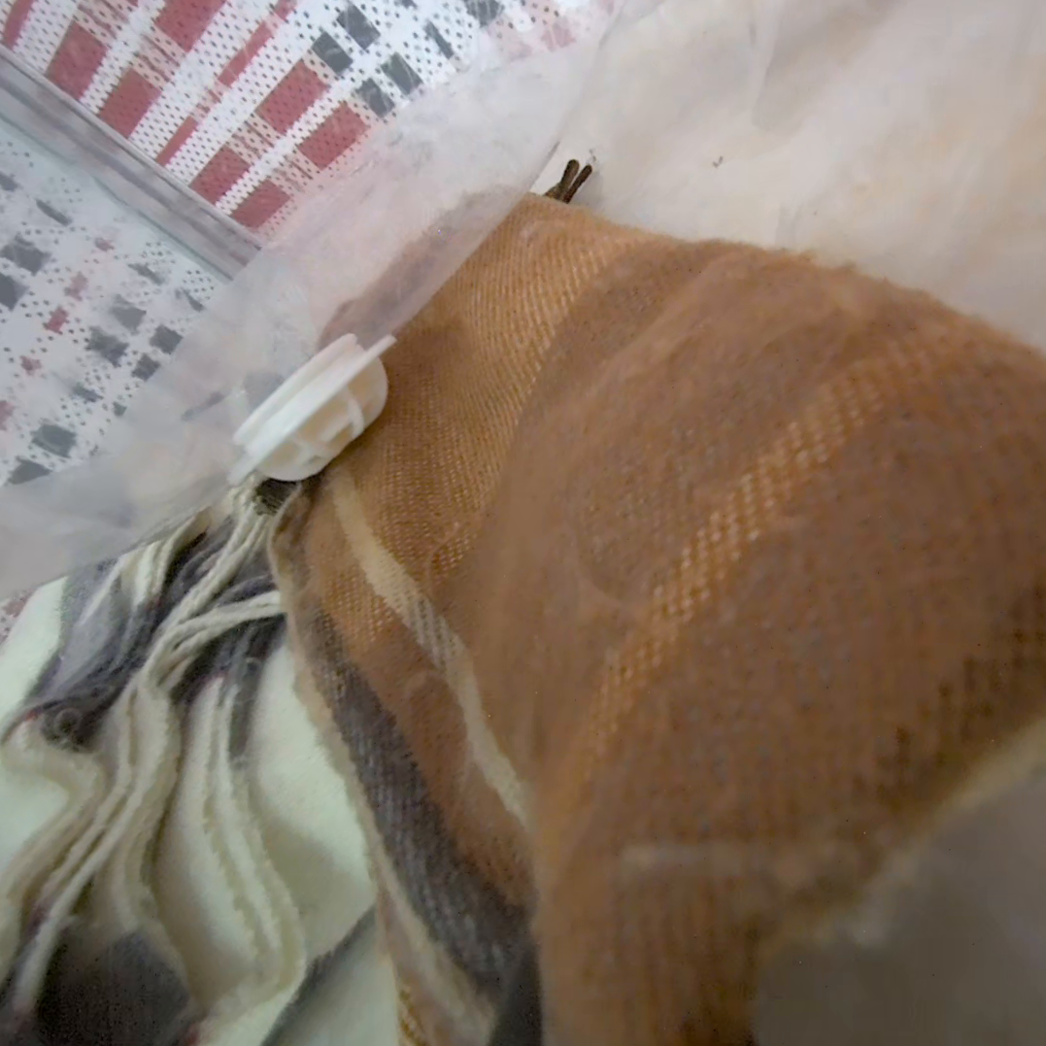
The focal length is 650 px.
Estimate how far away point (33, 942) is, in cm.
12.9
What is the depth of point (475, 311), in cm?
17.3
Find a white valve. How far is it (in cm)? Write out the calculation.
Pixel: (322, 407)
Edge pixels: (285, 381), (344, 446)
Apparent size = sqrt((344 - 285)**2 + (446 - 381)**2) = 88 px
True size ~ 2.2 cm
Depth = focal length * true size / apparent size = 650 * 2.2 / 88 = 16.3 cm
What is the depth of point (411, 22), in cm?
41.0
